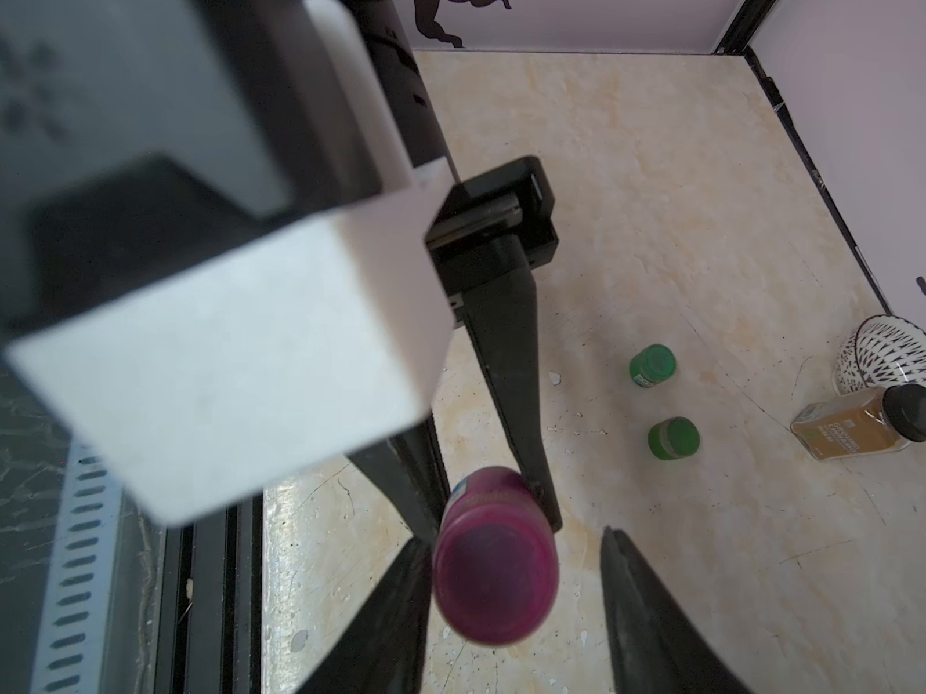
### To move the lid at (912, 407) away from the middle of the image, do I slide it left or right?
right

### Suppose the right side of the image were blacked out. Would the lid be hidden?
yes

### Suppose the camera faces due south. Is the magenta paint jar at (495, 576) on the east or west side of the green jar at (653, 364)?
east

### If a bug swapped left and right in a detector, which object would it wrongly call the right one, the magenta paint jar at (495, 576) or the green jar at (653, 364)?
the magenta paint jar

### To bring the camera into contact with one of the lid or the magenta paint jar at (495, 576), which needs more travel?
the lid

